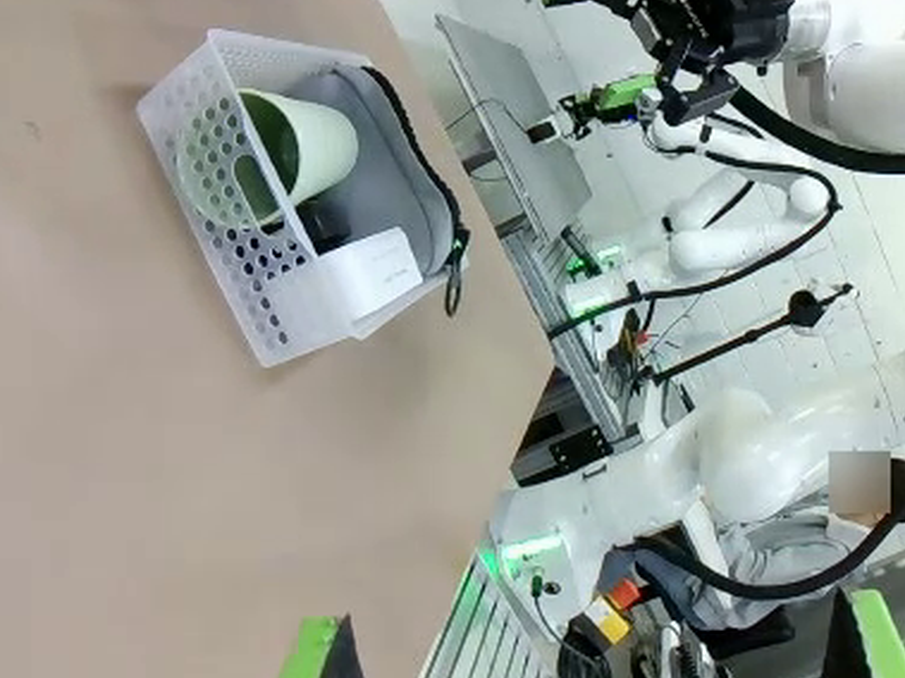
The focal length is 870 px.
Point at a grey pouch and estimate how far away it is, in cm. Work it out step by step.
Location: (392, 187)
Opposite edges: (334, 221), (430, 167)
Span in the image = √((430 - 334)² + (221 - 167)²) = 110 px
Physical span ≈ 8.9 cm
Distance = focal length × physical span / span in the image = 870 × 8.9 / 110 = 70.4 cm
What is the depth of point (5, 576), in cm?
29.4
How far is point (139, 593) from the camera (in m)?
0.361
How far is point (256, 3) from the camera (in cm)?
74.1
